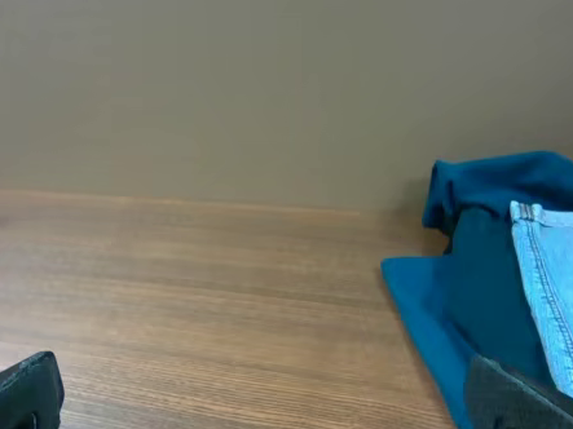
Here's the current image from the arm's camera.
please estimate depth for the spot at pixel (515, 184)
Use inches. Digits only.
19.4

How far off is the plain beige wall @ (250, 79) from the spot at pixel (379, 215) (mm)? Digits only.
262

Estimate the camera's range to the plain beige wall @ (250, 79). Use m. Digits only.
0.567

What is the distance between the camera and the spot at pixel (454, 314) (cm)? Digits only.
36.1

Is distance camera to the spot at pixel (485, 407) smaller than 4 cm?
no

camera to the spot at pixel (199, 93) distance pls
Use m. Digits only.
0.586

